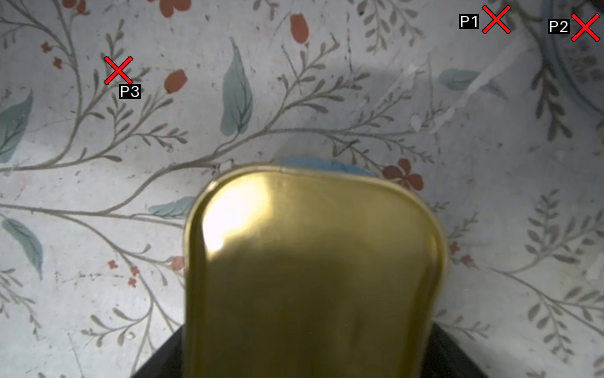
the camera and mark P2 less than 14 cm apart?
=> Yep.
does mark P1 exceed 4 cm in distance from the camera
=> Yep.
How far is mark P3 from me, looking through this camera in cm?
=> About 11.0 cm.
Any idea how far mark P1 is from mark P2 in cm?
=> About 2.3 cm.
